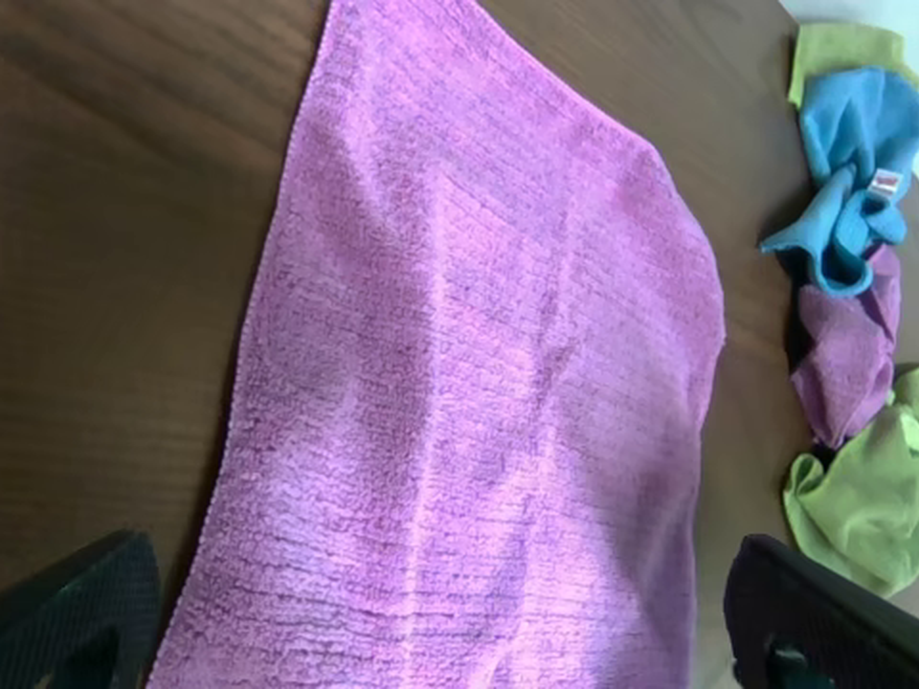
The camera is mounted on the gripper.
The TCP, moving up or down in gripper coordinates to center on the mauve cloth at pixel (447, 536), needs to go 10cm down.
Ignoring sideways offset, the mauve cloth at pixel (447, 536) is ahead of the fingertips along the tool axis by 12cm.
